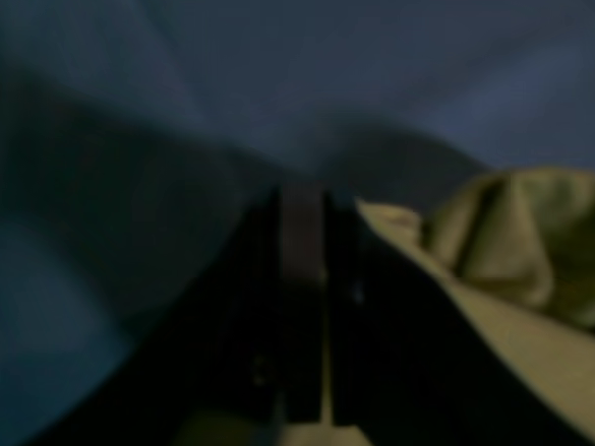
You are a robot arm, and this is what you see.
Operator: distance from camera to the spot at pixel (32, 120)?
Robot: ~11.3 in
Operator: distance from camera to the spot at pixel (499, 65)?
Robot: ~10.9 in
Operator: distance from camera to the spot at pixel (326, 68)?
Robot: ~11.2 in
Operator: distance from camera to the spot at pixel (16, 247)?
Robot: ~10.4 in
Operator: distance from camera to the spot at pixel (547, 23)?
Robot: ~11.2 in
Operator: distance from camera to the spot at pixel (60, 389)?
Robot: ~9.3 in
